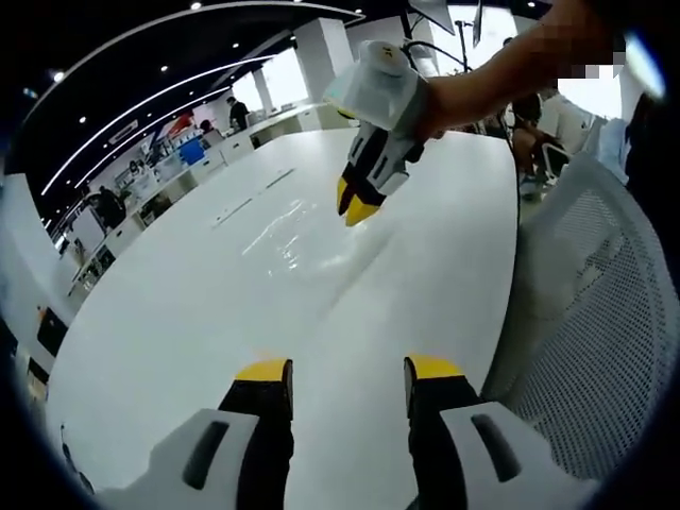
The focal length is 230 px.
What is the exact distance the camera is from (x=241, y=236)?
0.41m

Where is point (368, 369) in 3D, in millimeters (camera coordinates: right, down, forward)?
(19, 101, 188)

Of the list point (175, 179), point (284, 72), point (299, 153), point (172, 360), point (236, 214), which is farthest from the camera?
point (284, 72)

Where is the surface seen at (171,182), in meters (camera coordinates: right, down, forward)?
(-1.644, -0.712, 1.560)

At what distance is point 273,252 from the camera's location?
34.8 cm

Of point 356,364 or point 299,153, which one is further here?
point 299,153

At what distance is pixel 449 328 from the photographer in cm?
19.7

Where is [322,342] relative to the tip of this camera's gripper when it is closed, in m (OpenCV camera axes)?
(-0.022, 0.035, 0.094)

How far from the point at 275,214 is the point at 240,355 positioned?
0.974 ft

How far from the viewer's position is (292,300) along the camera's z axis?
0.881 feet

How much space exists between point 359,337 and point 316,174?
0.45 m

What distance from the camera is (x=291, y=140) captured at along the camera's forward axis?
0.99 m

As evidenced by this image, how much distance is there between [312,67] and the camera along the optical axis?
275.8 cm

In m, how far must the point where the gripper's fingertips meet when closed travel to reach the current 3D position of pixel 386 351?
0.09

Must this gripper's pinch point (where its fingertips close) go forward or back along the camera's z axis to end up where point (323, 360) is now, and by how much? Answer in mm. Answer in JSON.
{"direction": "forward", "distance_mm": 80}

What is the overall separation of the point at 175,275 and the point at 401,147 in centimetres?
46.8

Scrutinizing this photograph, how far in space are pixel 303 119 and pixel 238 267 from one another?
277.1 centimetres

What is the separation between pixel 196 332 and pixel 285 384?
0.870 ft

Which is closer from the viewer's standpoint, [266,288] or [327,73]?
[266,288]

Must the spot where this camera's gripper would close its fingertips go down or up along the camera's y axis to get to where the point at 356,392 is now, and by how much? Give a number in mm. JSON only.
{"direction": "down", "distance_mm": 68}

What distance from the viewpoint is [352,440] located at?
0.465 ft

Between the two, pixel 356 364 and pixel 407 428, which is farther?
pixel 356 364

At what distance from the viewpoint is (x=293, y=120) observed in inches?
94.34

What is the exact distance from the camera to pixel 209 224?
498mm

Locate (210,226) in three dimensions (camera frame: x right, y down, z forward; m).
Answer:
(-0.338, -0.078, 0.487)

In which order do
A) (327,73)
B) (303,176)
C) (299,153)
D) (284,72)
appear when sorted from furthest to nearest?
(284,72), (327,73), (299,153), (303,176)

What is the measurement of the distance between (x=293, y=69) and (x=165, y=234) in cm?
475.2
